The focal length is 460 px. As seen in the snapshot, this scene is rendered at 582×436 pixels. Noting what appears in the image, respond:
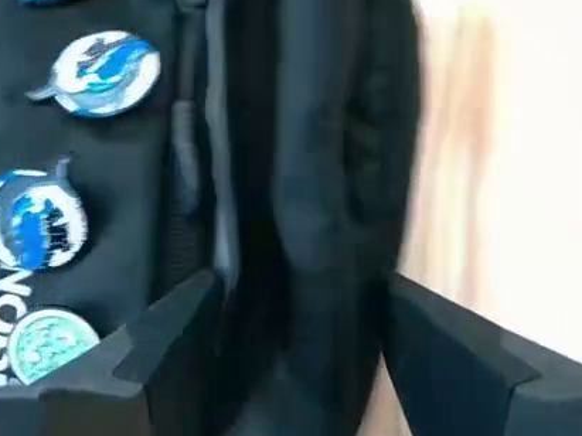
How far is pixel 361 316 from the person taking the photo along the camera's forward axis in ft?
0.341

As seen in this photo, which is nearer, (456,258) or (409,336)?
(409,336)

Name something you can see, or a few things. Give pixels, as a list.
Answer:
- fabric ridge (292, 261)

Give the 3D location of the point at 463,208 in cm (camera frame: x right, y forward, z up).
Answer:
(6.6, 18.2, 0.4)

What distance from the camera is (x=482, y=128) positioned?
0.617ft

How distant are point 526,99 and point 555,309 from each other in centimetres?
8.1

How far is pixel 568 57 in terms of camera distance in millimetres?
188

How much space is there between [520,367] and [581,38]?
17.6 cm

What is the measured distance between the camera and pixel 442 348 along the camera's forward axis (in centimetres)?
7.7

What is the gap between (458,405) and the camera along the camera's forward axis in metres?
0.073

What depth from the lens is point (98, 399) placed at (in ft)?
0.140

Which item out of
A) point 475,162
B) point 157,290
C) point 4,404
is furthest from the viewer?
point 475,162

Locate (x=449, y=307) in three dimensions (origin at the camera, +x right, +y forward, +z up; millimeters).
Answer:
(29, 86, -16)

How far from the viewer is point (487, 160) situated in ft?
0.605

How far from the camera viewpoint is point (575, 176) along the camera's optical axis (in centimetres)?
17.7

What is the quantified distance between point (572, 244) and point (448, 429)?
4.84 inches

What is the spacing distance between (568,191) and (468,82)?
0.189 ft

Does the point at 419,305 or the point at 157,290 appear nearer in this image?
the point at 419,305
